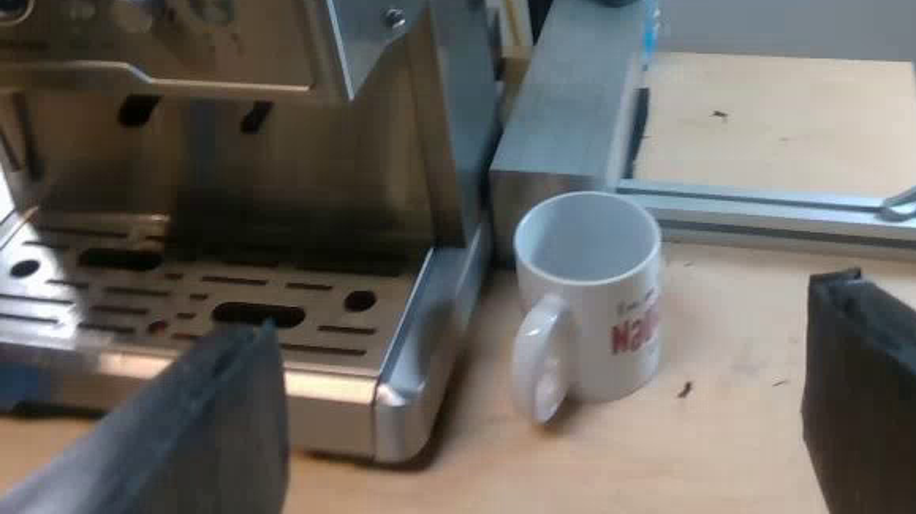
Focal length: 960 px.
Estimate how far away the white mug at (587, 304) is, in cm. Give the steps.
True span ~ 11.8 cm
Edges: (586, 399), (589, 194)
Span in pixels = sqrt((589 - 586)**2 + (399 - 194)**2) = 205 px
Depth = focal length * true span / span in pixels = 960 * 11.8 / 205 = 55.3 cm
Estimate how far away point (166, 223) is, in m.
0.64
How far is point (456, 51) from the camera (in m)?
0.57
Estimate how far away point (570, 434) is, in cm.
54.3
